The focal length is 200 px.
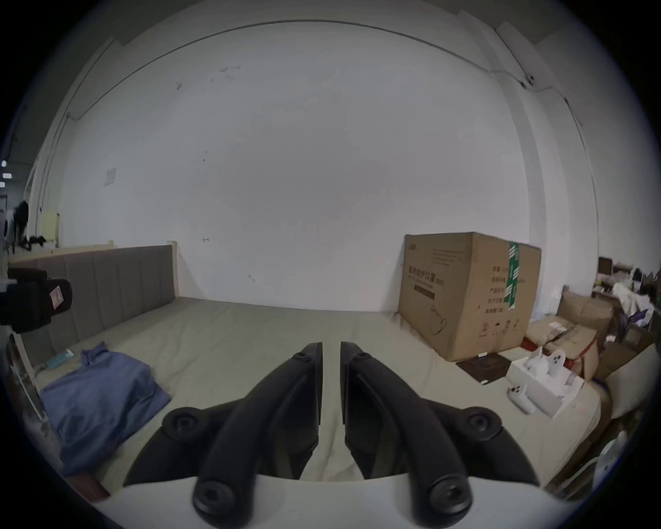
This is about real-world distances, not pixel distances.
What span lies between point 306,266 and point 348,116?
3.269 ft

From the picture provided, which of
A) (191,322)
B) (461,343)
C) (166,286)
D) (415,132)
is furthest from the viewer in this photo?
(415,132)

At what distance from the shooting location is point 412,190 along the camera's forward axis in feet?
3.60

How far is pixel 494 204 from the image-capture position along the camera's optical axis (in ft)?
3.69

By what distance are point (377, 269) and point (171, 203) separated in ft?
4.81

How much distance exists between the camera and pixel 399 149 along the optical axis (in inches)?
41.52

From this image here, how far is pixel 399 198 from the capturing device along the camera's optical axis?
3.621 feet

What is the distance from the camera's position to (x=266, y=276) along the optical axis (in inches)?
44.23

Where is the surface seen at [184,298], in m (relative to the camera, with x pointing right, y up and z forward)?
(-0.961, -0.222, 1.041)

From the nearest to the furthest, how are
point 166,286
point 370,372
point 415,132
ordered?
point 370,372, point 166,286, point 415,132

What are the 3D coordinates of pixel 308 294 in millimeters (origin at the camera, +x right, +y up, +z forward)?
(-127, -175, 1148)

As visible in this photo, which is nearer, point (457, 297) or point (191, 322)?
point (457, 297)

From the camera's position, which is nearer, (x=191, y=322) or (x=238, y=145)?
(x=191, y=322)

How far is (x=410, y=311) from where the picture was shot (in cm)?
101.0

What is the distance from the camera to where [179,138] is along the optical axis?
961 millimetres

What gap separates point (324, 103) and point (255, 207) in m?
0.82

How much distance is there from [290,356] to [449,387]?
535mm

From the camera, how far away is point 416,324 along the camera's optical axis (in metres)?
0.91

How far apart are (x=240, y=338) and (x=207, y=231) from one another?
2.449 ft

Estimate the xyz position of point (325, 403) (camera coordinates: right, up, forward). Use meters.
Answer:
(-0.013, -0.351, 0.418)

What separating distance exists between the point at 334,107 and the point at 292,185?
1.998ft

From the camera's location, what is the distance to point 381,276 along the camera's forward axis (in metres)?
1.17
